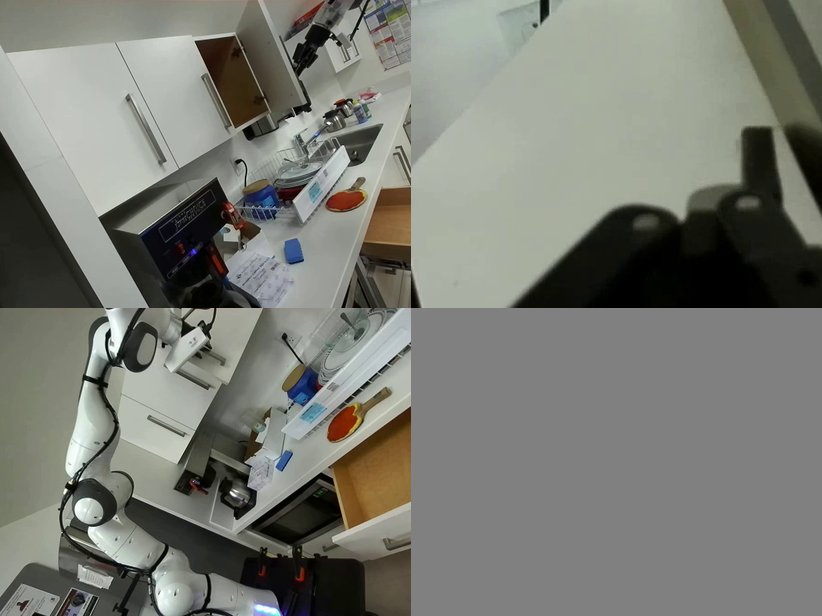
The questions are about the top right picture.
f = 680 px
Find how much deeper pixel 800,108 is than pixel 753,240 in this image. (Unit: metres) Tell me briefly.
Just about 0.050 meters.
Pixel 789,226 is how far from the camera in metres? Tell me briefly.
Maybe 0.118 meters.
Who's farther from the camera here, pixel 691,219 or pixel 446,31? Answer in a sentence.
It would be pixel 446,31.
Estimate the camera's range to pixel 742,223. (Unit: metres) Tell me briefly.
About 0.119 meters from the camera.
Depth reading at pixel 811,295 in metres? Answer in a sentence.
That's 0.092 meters.
